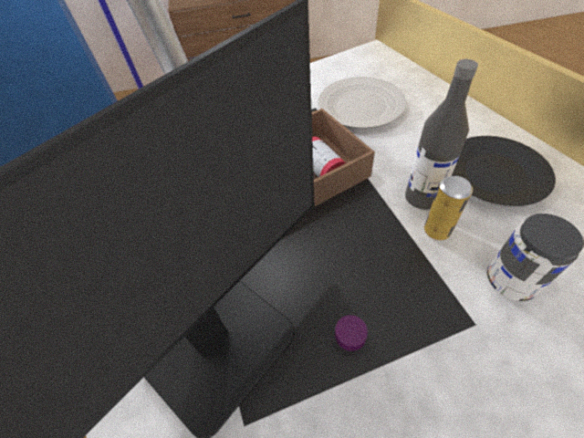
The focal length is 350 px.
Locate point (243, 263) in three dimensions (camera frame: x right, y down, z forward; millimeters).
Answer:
(-69, 63, 493)

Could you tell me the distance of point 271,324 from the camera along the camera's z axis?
23.53 inches

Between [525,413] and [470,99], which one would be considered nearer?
[525,413]

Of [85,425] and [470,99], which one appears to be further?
[470,99]

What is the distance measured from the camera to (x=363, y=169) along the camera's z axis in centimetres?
77.2

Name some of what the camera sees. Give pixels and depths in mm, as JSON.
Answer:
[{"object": "plate", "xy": [505, 171], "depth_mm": 785}, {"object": "jar", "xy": [535, 256], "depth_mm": 511}, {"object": "monitor", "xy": [157, 240], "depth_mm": 340}, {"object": "can", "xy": [447, 207], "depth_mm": 610}]

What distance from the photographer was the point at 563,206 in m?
0.72

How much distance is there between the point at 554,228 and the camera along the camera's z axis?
518 millimetres

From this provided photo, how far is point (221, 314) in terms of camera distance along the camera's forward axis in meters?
0.61

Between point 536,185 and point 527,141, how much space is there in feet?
0.53

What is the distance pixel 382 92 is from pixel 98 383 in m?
0.95

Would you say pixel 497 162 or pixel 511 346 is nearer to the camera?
pixel 511 346

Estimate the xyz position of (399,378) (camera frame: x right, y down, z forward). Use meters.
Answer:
(0.167, 0.248, 0.541)

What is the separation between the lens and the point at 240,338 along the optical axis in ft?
1.92

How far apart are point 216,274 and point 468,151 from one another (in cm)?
67.6

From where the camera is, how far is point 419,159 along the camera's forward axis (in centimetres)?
66.1

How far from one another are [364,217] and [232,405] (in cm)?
43.1

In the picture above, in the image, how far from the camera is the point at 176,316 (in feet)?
1.40
